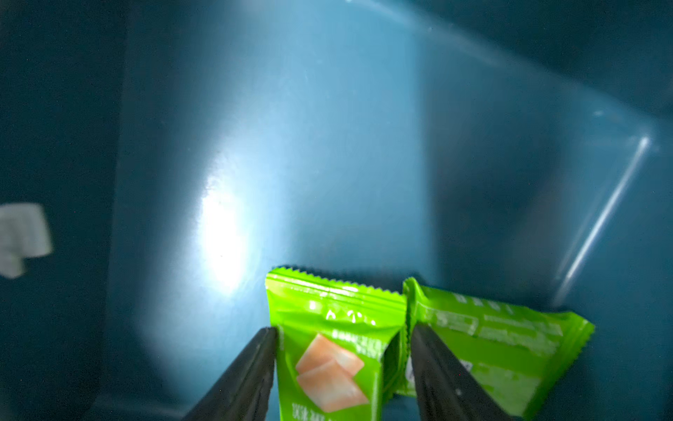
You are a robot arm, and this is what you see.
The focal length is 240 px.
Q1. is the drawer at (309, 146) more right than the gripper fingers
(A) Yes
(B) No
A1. B

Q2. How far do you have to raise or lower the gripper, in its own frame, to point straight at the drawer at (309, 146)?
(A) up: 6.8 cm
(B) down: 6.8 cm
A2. A

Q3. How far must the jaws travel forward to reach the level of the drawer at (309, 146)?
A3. 2.6 cm

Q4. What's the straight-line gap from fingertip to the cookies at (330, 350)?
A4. 0.9 cm

